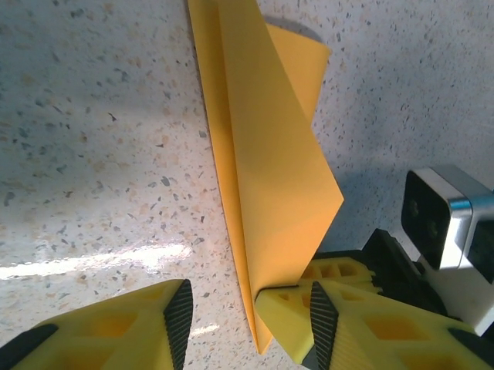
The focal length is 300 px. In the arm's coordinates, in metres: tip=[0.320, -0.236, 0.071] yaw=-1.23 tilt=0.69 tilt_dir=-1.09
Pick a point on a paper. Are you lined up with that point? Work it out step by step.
Paper: pixel (261, 71)
Where the gripper would land if lowered straight down: (166, 220)
Error right in the image ≈ 0.029 m
Error up in the image ≈ 0.064 m
Image right, in the arm's axes = (cos(yaw), sin(yaw)) = (cos(-1.23), sin(-1.23)) = (0.334, -0.942)
Image up, in the arm's axes = (-sin(yaw), cos(yaw)) = (0.942, 0.334)
Move = error right × image right + error up × image up = 0.029 × (0.334, -0.942) + 0.064 × (0.942, 0.334) = (0.070, -0.006) m
New position = tip + move = (0.320, -0.236) + (0.070, -0.006) = (0.390, -0.242) m
Length of the move = √(0.070² + (-0.006)²) = 0.070 m
Lined up (within 0.02 m)? 0.070 ≥ 0.02, so no
